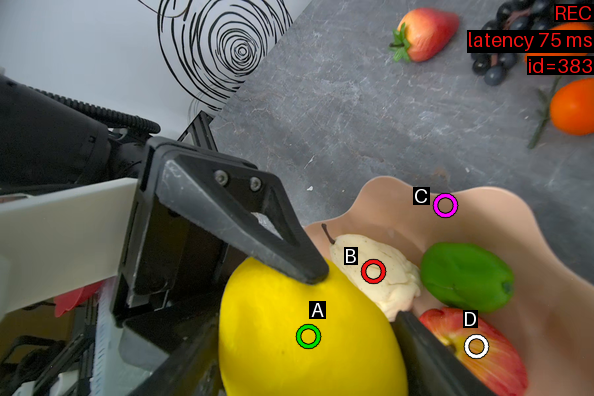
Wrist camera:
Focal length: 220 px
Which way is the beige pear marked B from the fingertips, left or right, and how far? Estimate: 5.6 cm to the right.
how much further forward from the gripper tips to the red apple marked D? It's 2.3 cm.
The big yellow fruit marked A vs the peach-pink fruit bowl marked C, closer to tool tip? The big yellow fruit — that one's closer.
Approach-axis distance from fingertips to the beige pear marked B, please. It's 7.8 cm.
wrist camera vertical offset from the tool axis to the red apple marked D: You need 5.7 cm down.
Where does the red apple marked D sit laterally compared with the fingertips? Approximately 10.8 cm to the right.
